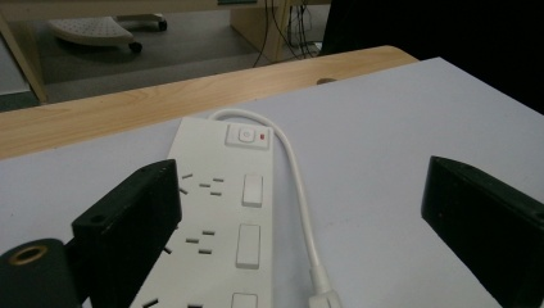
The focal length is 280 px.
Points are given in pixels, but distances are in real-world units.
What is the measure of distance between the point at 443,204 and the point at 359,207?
0.535ft

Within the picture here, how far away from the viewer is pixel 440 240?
0.23 m

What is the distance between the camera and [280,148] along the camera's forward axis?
0.922 feet

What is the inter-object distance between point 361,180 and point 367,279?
0.10 metres

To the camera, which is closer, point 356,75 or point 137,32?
point 356,75

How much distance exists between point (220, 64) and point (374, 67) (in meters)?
1.31

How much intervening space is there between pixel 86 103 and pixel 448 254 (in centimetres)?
39.1

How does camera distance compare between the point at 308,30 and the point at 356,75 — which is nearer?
the point at 356,75

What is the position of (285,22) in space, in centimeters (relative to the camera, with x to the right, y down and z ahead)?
(7.4, -74.9, 157.7)

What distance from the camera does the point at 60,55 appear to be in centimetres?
148.0

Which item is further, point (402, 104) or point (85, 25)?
point (85, 25)

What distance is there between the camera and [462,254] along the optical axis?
0.260ft

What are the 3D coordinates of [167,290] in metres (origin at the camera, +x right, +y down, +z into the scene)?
(-0.058, 0.075, 0.152)

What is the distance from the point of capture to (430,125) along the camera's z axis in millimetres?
351

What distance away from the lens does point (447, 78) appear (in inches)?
17.78

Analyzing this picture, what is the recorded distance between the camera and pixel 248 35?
192.0 cm

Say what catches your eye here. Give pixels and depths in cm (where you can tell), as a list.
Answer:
- power strip [221, 217]: 18.8 cm
- white cord [302, 193]

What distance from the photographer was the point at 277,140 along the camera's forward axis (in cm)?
28.8
